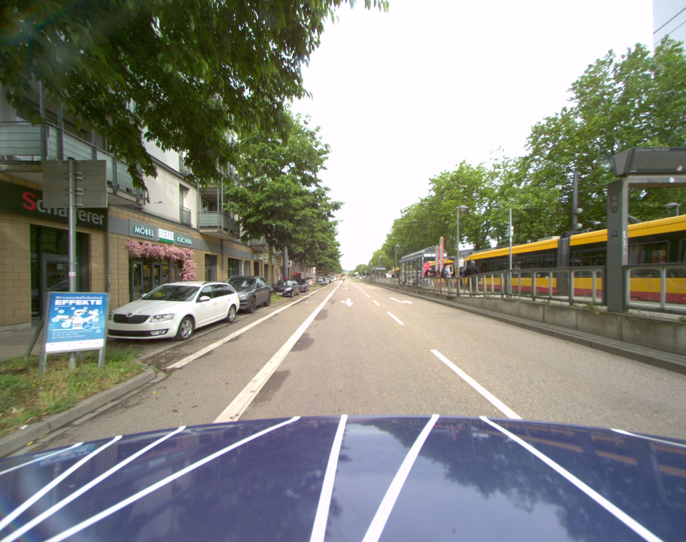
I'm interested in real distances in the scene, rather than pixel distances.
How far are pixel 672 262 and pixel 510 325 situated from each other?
653 centimetres

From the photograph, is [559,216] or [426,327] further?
[559,216]

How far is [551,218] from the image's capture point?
93.2ft

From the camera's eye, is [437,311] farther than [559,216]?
No

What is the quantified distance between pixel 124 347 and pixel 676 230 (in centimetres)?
1711

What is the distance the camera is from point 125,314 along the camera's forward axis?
647cm

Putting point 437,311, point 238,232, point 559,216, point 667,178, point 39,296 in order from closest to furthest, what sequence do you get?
point 667,178 → point 39,296 → point 437,311 → point 238,232 → point 559,216

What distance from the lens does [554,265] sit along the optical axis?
572 inches

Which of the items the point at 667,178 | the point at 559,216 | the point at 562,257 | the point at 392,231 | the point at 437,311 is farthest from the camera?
the point at 392,231

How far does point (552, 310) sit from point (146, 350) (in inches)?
396

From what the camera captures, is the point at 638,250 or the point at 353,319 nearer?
the point at 353,319

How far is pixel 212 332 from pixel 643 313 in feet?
36.6

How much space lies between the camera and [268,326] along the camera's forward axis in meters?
9.37

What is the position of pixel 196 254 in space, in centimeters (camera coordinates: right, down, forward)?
(-879, -96, 1639)

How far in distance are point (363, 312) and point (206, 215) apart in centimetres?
1143

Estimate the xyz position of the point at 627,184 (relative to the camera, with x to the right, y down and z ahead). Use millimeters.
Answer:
(5542, -1670, 5281)

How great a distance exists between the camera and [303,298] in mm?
21561

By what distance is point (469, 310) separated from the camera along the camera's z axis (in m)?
10.9

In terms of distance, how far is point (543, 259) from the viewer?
15.0m

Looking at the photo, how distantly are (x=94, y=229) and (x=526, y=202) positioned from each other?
107 feet

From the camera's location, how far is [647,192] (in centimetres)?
536

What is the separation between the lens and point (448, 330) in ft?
25.7

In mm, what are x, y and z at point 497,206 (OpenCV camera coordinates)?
(19816, -8182, 34853)
